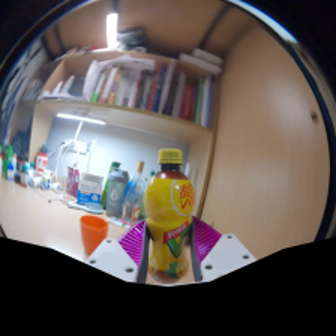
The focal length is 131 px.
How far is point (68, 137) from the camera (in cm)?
71.3
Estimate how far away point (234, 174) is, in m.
0.370
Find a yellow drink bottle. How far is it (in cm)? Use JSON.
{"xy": [170, 210], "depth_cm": 10.1}
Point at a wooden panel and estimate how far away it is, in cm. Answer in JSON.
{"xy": [263, 135], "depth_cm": 26.9}
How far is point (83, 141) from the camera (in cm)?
75.2
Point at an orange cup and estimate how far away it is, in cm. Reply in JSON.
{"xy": [93, 234], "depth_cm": 22.7}
